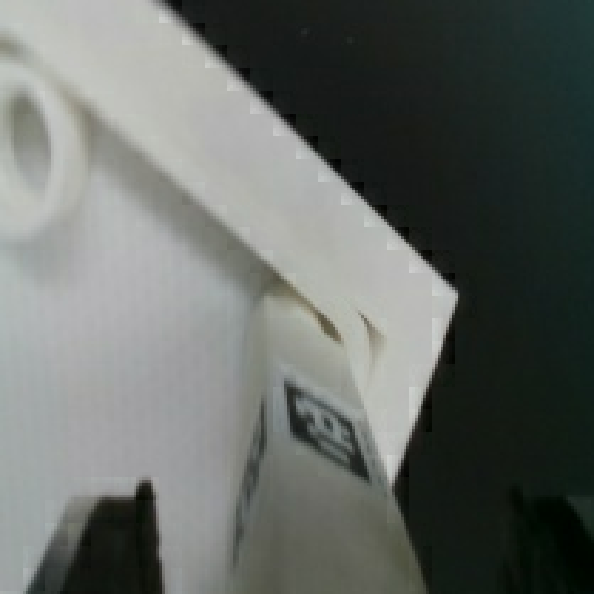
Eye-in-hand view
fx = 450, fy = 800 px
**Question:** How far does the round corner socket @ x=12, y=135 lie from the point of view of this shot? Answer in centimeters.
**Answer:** 16.5 centimeters

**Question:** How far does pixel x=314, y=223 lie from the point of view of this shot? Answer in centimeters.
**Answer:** 15.5 centimeters

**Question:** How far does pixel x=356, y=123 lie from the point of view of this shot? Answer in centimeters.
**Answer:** 18.0 centimeters

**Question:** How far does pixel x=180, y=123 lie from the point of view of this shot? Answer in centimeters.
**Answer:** 14.7 centimeters

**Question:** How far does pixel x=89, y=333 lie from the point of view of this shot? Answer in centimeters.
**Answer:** 17.9 centimeters

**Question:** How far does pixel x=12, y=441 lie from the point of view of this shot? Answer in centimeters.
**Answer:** 18.2 centimeters

